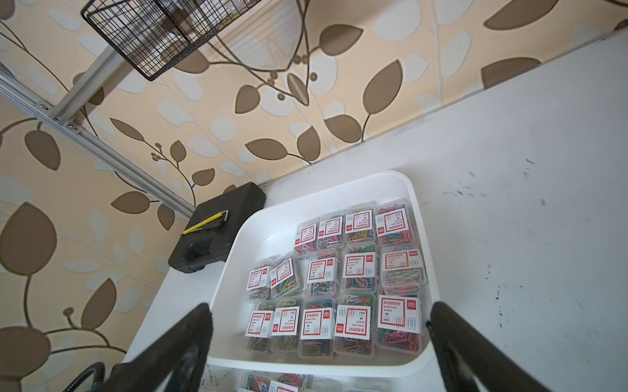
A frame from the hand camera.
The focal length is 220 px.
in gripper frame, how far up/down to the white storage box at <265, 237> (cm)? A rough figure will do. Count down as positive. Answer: 22
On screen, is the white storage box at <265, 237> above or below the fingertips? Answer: Above
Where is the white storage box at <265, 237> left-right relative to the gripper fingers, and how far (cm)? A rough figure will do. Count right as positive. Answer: -12
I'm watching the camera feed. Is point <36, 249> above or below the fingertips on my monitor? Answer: Above
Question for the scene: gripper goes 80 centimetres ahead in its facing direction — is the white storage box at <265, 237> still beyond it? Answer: No
